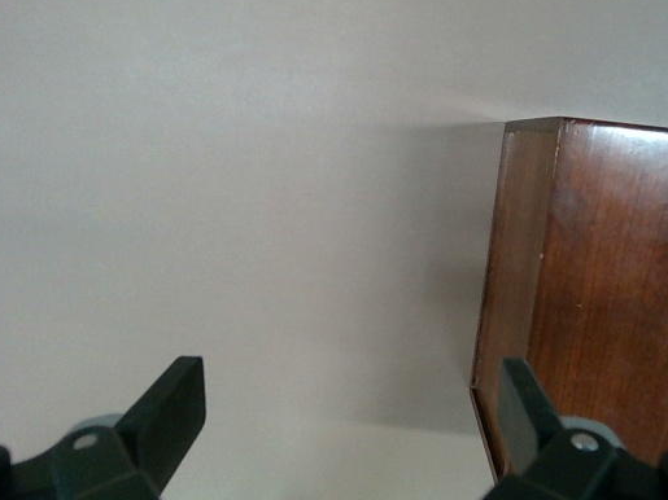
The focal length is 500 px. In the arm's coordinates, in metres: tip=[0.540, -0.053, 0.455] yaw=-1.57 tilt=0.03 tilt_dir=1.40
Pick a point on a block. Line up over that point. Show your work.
Block: pixel (640, 276)
Where the gripper would land: (387, 214)
Gap right in the image ≈ 0.211 m
Gap up in the image ≈ -0.028 m
Image right, in the arm's axes = (cos(yaw), sin(yaw)) = (cos(-1.57), sin(-1.57)) = (0.001, -1.000)
Image up, in the arm's axes = (-sin(yaw), cos(yaw)) = (1.000, 0.001)
Move = gap right * image right + gap up * image up = 0.211 * (0.001, -1.000) + (-0.028) * (1.000, 0.001) = (-0.028, -0.211) m
Goal = tip + move = (0.540, -0.053) + (-0.028, -0.211) = (0.512, -0.264) m
Length of the move = sqrt((-0.028)^2 + (-0.211)^2) = 0.213 m
Lined up to begin with (within 0.02 m)? 0.213 >= 0.02, so no
